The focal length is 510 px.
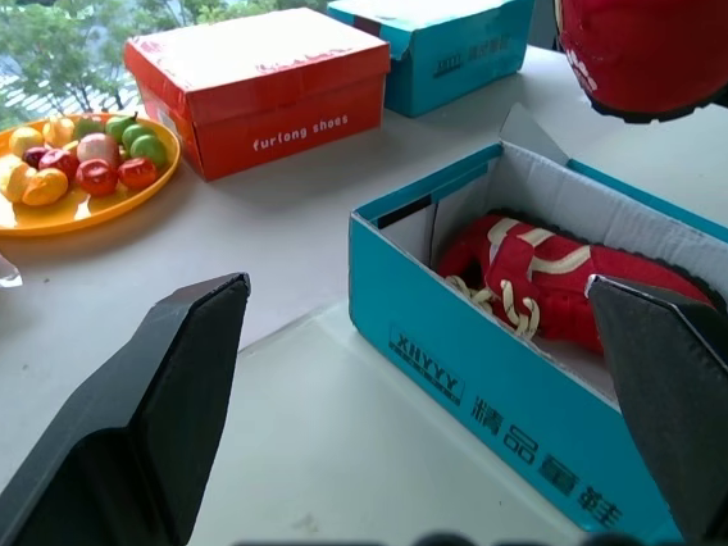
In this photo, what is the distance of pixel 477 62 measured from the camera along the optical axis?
1.921ft

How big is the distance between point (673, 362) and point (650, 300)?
11mm

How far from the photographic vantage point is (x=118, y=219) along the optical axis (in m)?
0.42

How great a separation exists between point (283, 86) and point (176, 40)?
134 millimetres

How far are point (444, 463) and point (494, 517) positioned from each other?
34 millimetres

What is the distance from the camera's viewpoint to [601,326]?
0.10 meters

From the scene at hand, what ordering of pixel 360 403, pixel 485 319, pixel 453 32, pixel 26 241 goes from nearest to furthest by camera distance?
pixel 485 319
pixel 360 403
pixel 26 241
pixel 453 32

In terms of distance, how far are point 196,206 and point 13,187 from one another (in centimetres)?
14.4

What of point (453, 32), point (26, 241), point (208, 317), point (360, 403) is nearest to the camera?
point (208, 317)

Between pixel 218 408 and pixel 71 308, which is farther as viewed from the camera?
pixel 71 308

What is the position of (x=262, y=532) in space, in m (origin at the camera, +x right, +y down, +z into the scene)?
(-0.047, 0.120, 0.237)

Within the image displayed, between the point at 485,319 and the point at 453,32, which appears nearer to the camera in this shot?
the point at 485,319

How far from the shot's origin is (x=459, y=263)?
0.33 m

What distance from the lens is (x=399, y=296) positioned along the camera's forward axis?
0.877ft

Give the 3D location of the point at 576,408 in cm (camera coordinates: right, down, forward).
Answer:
(8.8, 5.6, 20.9)

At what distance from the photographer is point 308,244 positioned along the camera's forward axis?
1.298 ft

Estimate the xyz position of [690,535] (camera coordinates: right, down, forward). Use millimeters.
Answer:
(46, 37, 71)

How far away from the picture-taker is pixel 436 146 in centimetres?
51.4

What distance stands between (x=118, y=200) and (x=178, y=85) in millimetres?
109

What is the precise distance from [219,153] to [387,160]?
15.6 centimetres

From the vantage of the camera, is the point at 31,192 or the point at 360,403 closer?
the point at 360,403

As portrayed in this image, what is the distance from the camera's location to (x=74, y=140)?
46.7cm

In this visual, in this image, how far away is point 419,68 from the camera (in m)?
0.52
